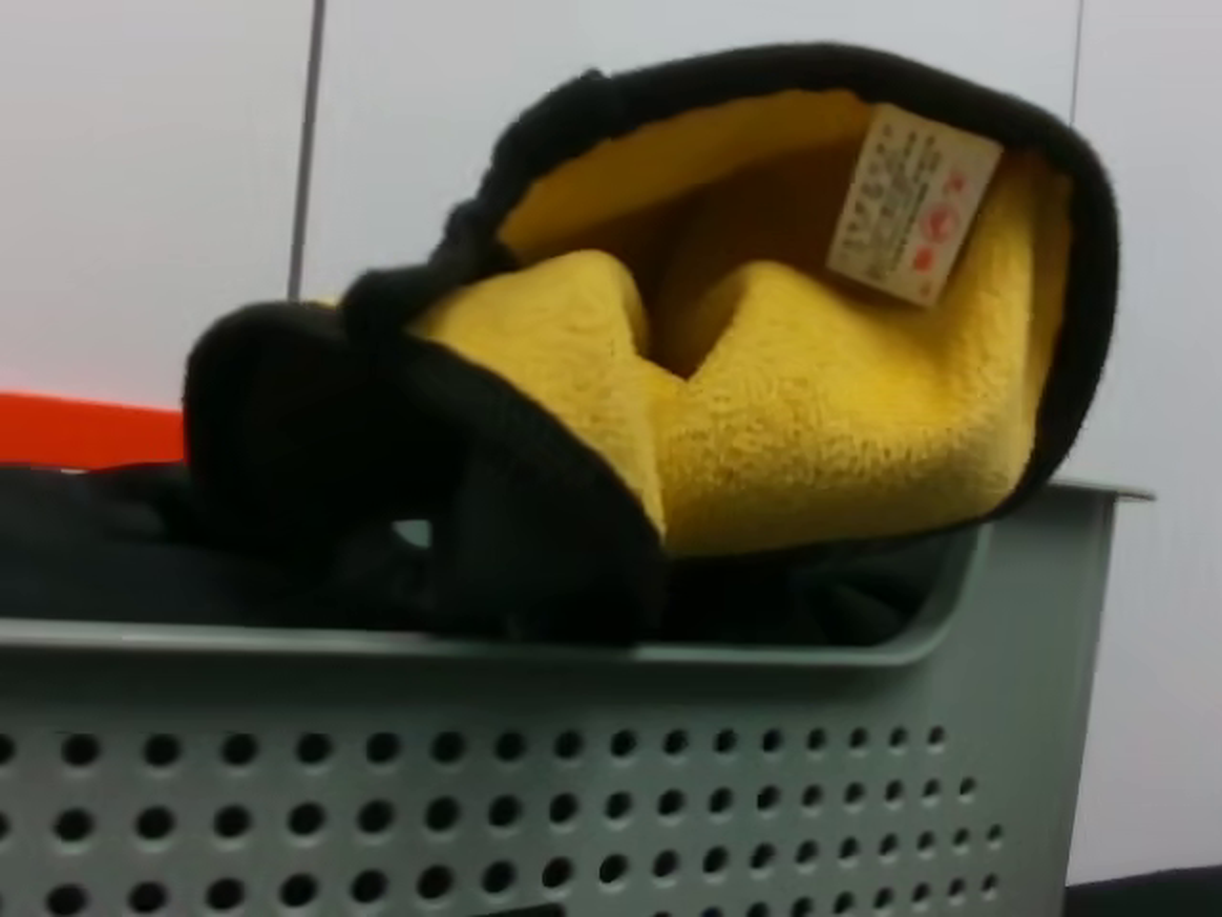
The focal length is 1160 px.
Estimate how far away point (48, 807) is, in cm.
15.0
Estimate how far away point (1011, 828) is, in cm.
24.1
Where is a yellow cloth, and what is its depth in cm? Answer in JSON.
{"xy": [778, 405], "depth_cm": 17.2}
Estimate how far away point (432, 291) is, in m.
0.160
